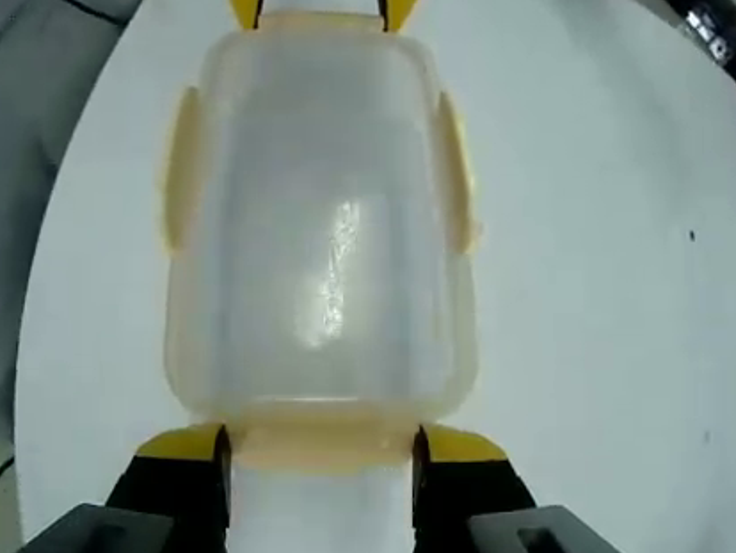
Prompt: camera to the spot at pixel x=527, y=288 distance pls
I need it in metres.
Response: The camera is 0.240m from the spot at pixel x=527, y=288.

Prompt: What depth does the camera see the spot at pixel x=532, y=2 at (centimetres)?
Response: Maybe 34.2cm.

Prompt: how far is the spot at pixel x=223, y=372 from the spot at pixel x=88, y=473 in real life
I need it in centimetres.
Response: Just about 13.5cm.

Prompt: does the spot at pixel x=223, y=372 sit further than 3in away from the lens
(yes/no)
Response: Yes.

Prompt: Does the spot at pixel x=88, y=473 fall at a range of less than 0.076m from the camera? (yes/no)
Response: No.

